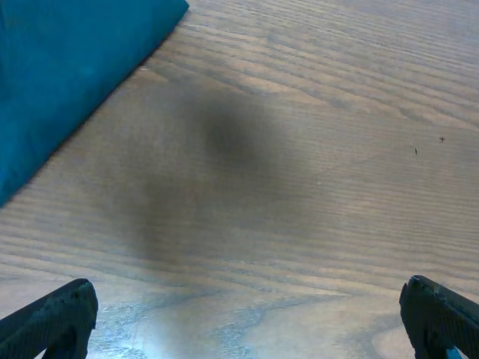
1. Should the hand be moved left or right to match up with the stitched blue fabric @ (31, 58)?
Hmm, left.
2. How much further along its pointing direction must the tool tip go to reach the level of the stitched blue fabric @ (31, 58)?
The stitched blue fabric @ (31, 58): 189 millimeters.
